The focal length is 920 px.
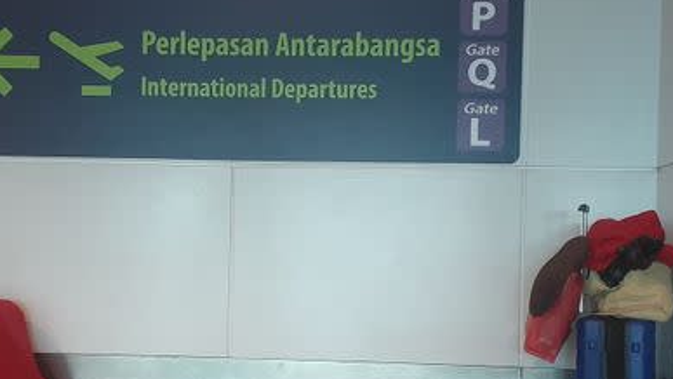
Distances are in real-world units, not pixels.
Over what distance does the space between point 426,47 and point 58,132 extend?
1.90m

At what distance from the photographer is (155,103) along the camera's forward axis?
465cm

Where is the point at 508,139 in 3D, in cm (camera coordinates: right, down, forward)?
(83, -24, 454)

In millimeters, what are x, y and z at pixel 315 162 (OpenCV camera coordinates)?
(-105, -132, 4607)

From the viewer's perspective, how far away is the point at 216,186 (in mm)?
4614

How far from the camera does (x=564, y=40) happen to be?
459 cm

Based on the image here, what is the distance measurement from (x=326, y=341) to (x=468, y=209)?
956mm

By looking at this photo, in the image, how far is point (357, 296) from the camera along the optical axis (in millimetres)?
4554

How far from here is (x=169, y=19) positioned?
4.68 meters

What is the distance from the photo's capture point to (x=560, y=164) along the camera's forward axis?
4531 mm

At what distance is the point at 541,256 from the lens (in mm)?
4499

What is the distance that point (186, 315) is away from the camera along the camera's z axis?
4.58 m

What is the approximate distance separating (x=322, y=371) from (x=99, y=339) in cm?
114

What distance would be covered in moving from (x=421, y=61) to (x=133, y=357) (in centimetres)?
206

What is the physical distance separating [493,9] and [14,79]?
7.95ft

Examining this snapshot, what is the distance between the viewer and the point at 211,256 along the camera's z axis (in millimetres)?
4598

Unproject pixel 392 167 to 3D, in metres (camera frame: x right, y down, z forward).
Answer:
(0.27, -0.10, 4.58)

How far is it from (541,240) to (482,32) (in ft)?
3.48
